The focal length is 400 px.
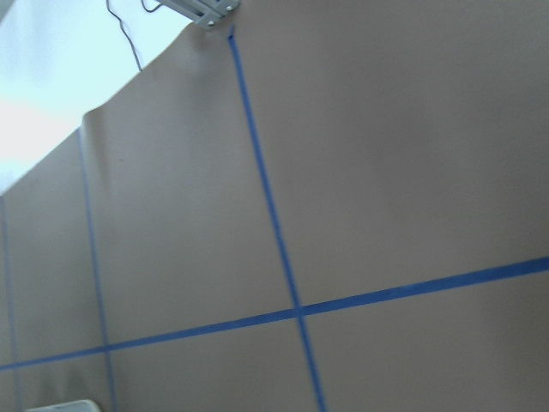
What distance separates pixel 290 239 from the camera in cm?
46.0

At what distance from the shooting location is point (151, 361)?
2.133 ft

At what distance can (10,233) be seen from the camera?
102.7 cm

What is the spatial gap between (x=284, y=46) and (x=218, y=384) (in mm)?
448

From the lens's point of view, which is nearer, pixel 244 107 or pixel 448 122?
pixel 448 122

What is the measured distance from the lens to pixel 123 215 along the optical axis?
2.365 feet

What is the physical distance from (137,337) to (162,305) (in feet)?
0.311

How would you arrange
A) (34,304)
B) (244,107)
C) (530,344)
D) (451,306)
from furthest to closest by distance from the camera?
1. (34,304)
2. (244,107)
3. (451,306)
4. (530,344)

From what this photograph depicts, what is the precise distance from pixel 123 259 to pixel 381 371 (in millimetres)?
511

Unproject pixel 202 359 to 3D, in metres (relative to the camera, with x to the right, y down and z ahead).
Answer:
(-0.105, 0.220, 0.565)

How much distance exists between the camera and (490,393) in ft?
1.047

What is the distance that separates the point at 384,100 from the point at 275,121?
0.141 metres

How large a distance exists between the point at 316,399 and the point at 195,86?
1.462 ft

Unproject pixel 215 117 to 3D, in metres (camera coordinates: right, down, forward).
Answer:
(-0.083, -0.122, 0.552)

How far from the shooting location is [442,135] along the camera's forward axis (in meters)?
0.349

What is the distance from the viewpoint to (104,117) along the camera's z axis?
768mm

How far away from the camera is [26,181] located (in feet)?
3.267

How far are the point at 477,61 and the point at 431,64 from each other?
38 millimetres

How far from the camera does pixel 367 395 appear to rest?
392mm

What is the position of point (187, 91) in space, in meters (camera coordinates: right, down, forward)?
(-0.132, -0.170, 0.596)

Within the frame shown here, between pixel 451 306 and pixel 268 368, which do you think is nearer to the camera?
pixel 451 306

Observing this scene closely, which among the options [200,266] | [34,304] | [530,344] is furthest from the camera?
[34,304]
